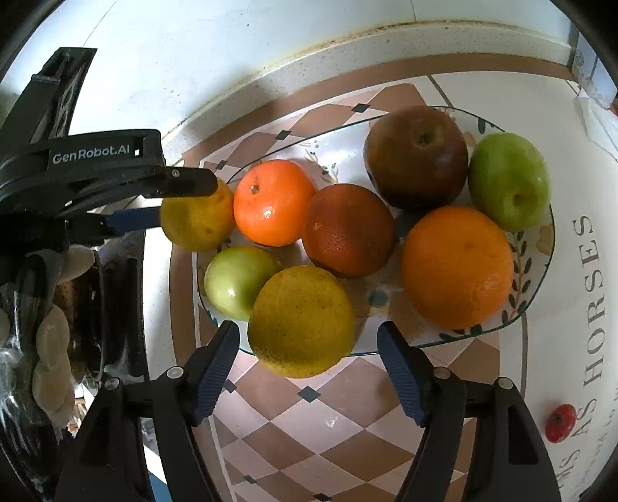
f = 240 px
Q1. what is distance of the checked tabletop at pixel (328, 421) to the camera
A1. 15.5 cm or so.

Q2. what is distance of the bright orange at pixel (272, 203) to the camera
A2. 14.2 cm or so.

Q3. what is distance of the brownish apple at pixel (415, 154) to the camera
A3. 10.1 cm or so.

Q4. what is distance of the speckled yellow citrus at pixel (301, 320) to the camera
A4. 9.9 cm or so.

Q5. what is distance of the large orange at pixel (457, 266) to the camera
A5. 8.9 cm or so.

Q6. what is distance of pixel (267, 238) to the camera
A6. 15.3 cm or so.

